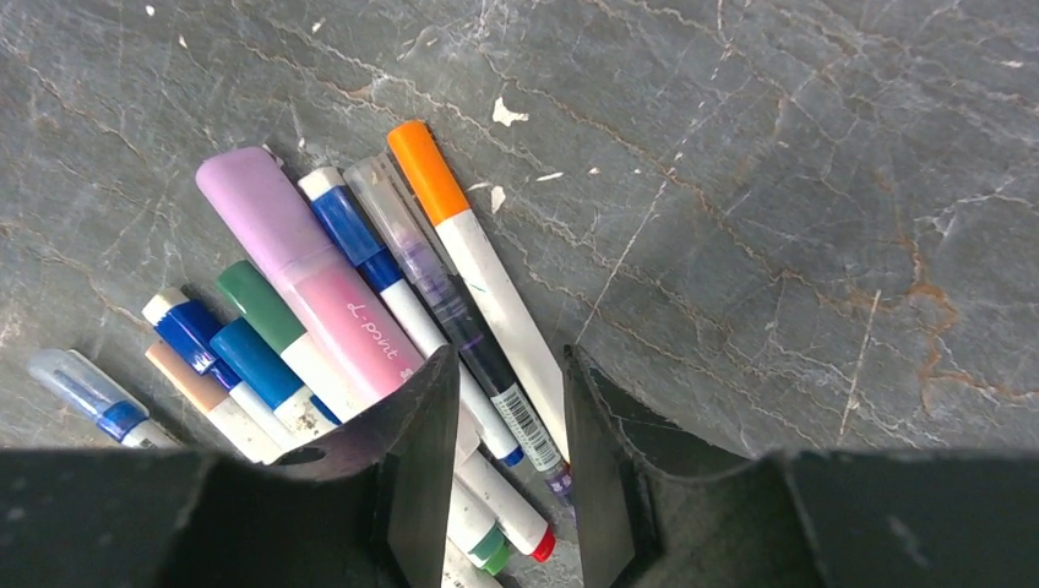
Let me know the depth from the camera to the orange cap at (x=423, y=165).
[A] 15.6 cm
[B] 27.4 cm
[A]
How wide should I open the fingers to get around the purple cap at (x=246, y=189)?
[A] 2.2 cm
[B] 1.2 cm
[A]
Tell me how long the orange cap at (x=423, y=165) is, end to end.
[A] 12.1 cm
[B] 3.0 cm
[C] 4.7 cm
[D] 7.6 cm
[B]
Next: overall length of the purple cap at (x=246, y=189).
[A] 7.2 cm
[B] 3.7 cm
[B]
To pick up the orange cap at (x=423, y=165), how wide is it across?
1.2 cm
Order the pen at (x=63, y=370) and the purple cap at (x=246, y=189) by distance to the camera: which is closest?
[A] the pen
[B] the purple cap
[B]
